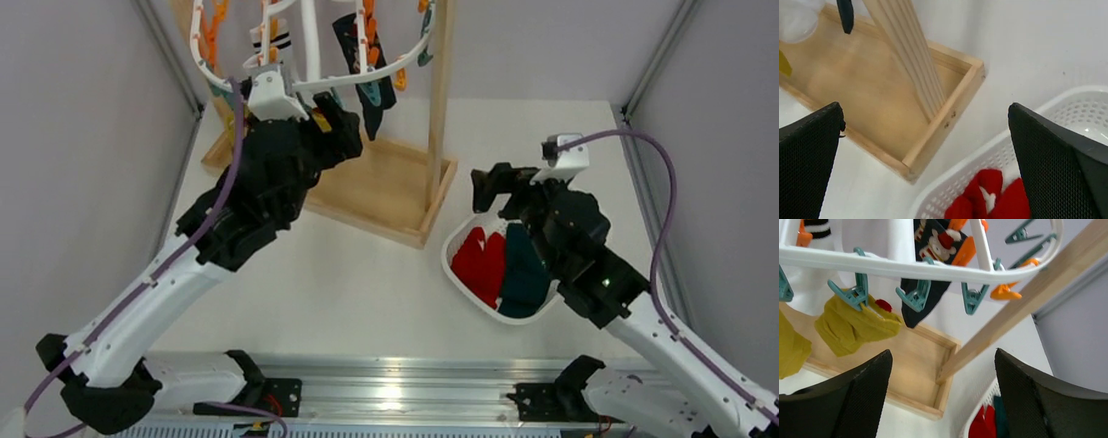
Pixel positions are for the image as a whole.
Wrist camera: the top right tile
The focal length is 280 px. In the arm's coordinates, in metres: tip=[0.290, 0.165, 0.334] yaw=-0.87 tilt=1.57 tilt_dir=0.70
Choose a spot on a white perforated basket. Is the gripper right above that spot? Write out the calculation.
White perforated basket: at (1098, 113)
Where the gripper would land: (984, 218)
Error right in the picture ≈ 0.178 m
Error up in the picture ≈ 0.131 m
Picture right, in the arm's axes = (cos(yaw), sin(yaw)) = (cos(-0.87), sin(-0.87)) = (0.645, -0.764)
Picture up, in the arm's axes = (-sin(yaw), cos(yaw)) = (0.764, 0.645)
Move = error right × picture right + error up × picture up = 0.178 × (0.645, -0.764) + 0.131 × (0.764, 0.645) = (0.215, -0.051) m
Target = tip + move = (0.290, 0.165) + (0.215, -0.051) = (0.505, 0.114) m
Distance to move = √(0.215² + (-0.051)²) = 0.221 m
Lined up (within 0.02 m)? 0.221 ≥ 0.02, so no
